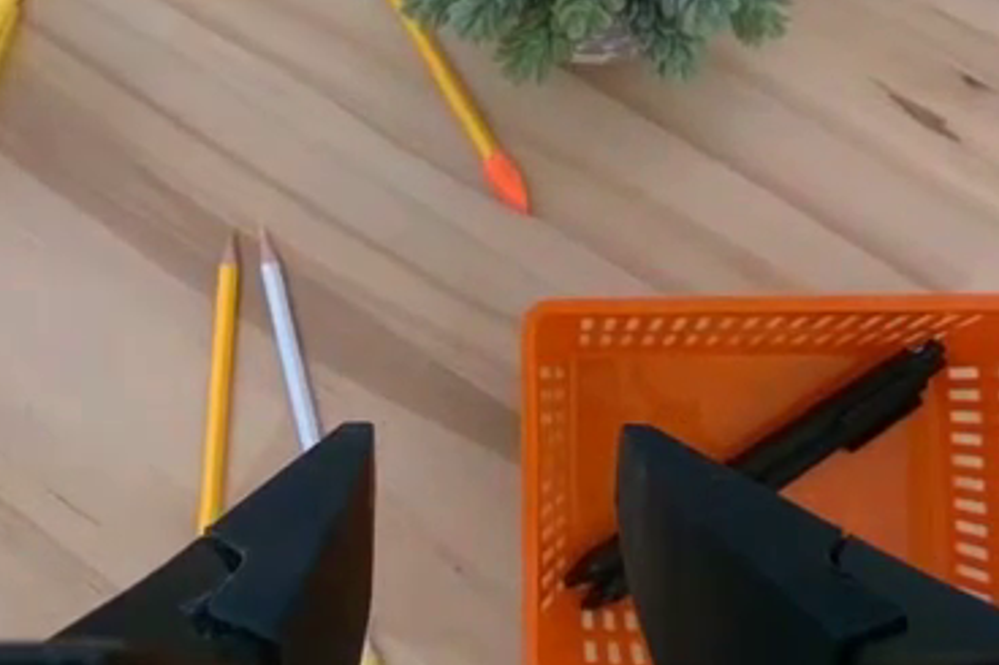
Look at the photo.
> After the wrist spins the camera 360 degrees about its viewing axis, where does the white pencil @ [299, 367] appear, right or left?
left
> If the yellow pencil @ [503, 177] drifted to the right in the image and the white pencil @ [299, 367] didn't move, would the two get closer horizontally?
no
